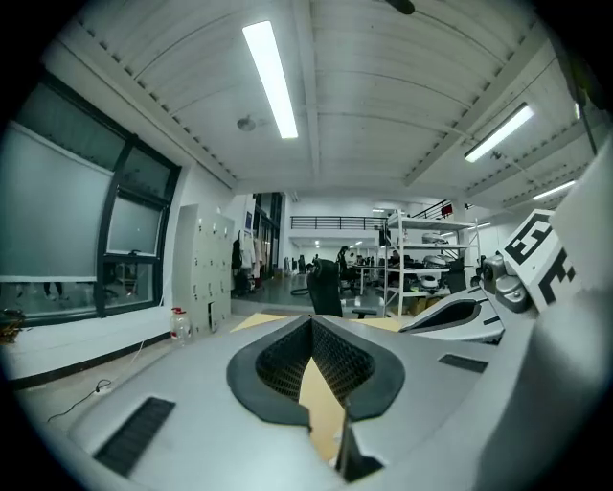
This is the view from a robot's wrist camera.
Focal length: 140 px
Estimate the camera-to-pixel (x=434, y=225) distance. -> 2.20 m
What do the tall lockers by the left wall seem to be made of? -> Probably painted metal
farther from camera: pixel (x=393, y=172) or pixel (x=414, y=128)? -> Pixel (x=393, y=172)
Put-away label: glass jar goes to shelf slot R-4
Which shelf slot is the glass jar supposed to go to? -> The glass jar should go to shelf slot R-4.
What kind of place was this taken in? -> It looks like a large indoor workspace with a high white ceiling, shelving and a railed upper level.
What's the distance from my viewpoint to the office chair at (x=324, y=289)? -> 1.24 m
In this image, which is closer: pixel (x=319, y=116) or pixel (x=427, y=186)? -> Pixel (x=319, y=116)
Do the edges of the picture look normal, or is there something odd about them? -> Dark, rounded fisheye corners
